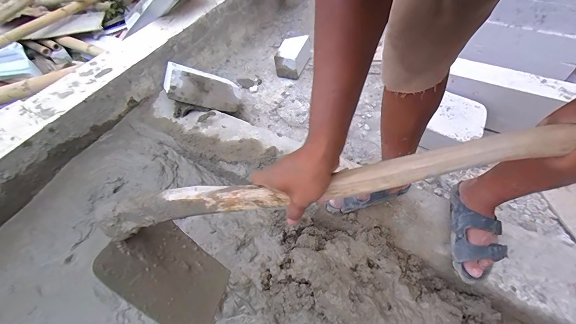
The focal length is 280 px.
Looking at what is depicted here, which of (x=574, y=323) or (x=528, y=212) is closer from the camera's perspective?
(x=574, y=323)

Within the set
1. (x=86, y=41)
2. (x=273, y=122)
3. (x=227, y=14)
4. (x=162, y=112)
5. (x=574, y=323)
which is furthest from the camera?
(x=86, y=41)

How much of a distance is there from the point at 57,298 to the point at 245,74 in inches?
40.68

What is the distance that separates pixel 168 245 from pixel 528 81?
120.2 centimetres

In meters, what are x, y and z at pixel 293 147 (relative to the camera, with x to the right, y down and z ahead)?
(0.016, -0.047, 0.880)

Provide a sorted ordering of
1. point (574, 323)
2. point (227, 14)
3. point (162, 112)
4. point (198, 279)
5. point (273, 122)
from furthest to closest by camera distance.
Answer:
1. point (227, 14)
2. point (273, 122)
3. point (162, 112)
4. point (574, 323)
5. point (198, 279)

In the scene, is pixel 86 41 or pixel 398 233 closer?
pixel 398 233

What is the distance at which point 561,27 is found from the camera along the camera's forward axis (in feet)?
3.679

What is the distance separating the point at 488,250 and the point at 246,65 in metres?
1.163

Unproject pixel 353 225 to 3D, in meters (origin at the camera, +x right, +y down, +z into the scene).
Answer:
(0.169, 0.164, 0.720)

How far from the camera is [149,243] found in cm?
51.2

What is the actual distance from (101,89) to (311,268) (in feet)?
2.676

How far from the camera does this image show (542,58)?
1202 mm

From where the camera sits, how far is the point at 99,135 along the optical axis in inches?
35.71

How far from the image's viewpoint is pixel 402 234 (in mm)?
711

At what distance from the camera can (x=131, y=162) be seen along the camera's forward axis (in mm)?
846

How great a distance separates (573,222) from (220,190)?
3.471ft

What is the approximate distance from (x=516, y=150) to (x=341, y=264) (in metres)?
0.459

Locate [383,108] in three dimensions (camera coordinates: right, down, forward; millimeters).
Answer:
(209, -116, 610)

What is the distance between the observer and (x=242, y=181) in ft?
2.732

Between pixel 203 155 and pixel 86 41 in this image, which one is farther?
pixel 86 41

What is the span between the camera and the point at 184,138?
909 millimetres

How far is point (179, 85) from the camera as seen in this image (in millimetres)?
894
